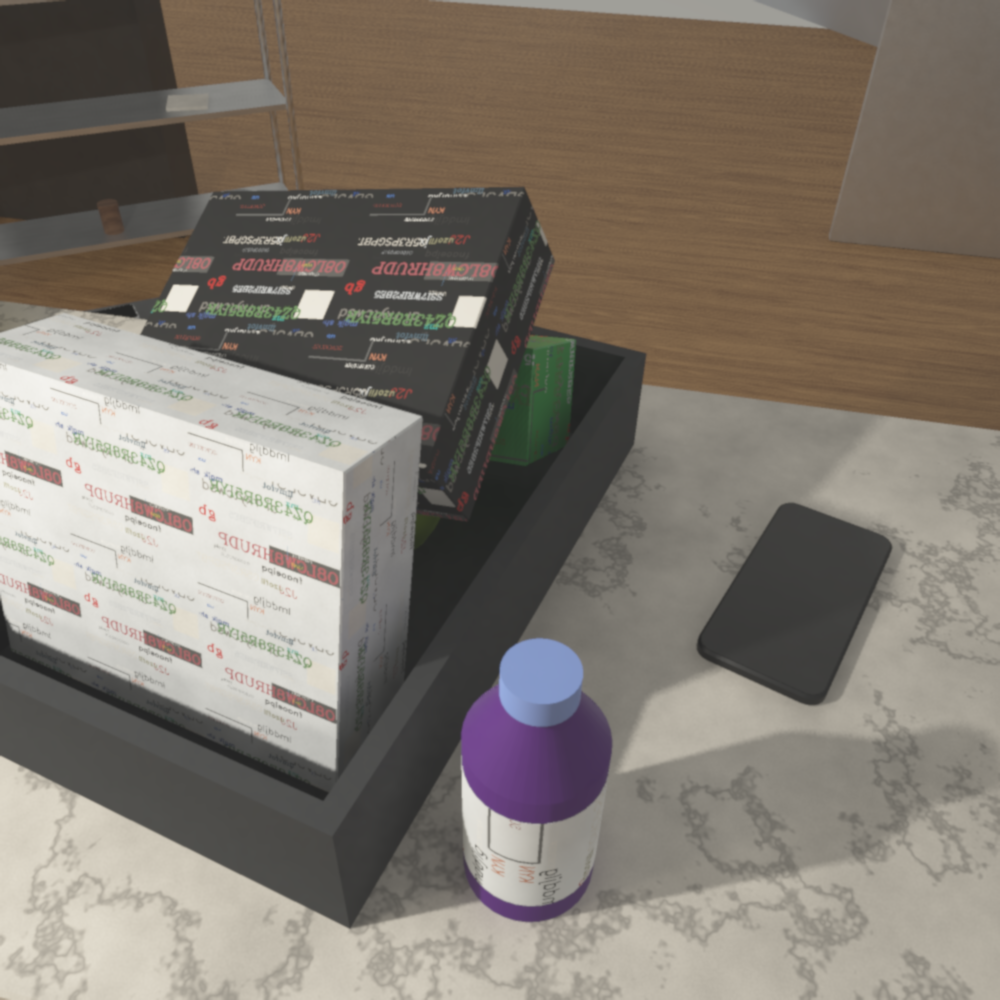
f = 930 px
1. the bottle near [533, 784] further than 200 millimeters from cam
yes
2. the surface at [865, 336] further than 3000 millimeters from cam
no
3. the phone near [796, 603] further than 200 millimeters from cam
yes
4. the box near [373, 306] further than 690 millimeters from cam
no
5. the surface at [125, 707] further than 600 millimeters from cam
no
